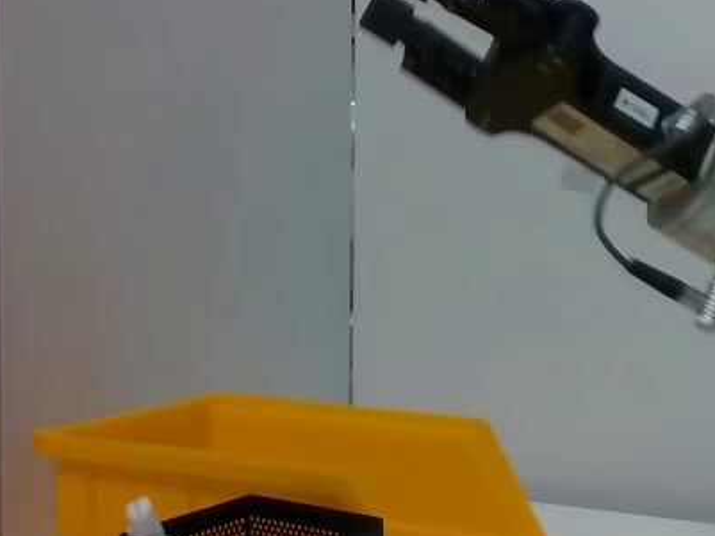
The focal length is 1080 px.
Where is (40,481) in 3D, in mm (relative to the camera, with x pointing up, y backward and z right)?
(-118, -611, -174)

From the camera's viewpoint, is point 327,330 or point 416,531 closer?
point 416,531

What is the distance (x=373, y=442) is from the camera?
586mm

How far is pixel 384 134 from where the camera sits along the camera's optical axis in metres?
0.92

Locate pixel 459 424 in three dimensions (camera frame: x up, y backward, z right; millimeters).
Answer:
(-82, -562, 53)

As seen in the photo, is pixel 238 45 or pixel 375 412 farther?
pixel 238 45

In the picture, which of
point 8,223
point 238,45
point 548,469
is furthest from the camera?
point 548,469

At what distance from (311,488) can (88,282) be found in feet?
0.80

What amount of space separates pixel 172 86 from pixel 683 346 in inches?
16.80

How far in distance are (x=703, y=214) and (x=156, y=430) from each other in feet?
1.02

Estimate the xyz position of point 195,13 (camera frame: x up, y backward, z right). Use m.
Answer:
(0.169, -0.730, -0.107)

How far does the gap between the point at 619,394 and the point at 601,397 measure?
1.5cm

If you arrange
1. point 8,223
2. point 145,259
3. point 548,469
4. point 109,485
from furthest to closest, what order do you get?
point 548,469
point 145,259
point 8,223
point 109,485

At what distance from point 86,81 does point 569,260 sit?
405mm

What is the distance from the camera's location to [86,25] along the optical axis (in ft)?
2.10

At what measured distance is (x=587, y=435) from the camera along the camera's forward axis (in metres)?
0.86

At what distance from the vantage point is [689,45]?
818 millimetres

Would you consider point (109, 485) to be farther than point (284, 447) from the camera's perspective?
No

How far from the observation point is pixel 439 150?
0.90 m

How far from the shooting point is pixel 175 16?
28.06 inches

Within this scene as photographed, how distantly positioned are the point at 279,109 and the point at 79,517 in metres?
0.38

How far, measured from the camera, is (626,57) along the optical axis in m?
0.84

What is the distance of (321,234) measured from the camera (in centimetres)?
88.4
